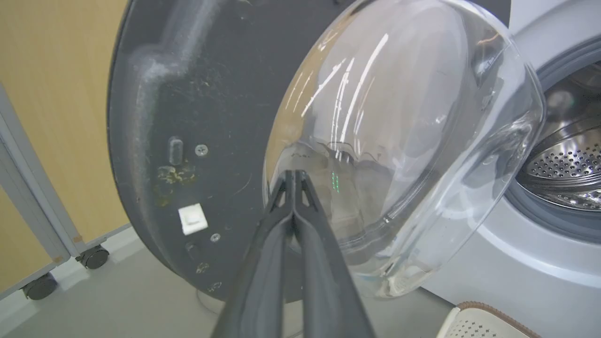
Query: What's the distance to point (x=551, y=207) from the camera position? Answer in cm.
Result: 39.3 cm
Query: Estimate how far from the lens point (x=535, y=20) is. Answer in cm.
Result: 30.2 cm
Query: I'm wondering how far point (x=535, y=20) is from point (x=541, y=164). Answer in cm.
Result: 24.1 cm
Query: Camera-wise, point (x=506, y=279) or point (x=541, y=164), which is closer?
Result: point (x=541, y=164)
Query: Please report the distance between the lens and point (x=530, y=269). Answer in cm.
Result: 42.0 cm
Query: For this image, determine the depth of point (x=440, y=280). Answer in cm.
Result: 55.1 cm
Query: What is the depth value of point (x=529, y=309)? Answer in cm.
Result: 44.7 cm
